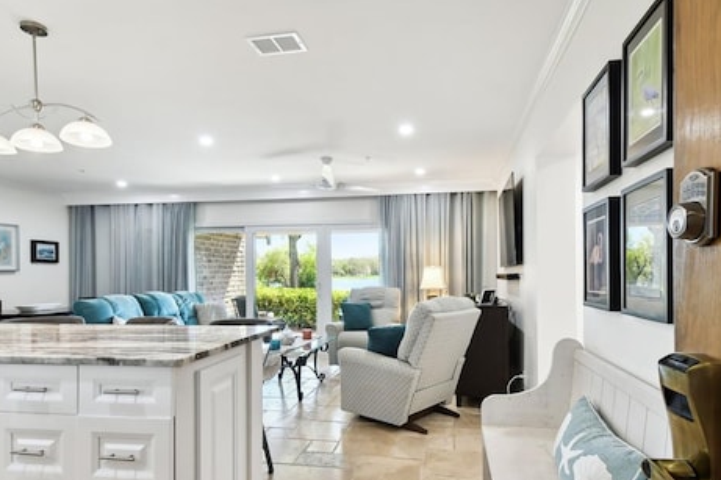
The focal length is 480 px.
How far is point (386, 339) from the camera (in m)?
3.777
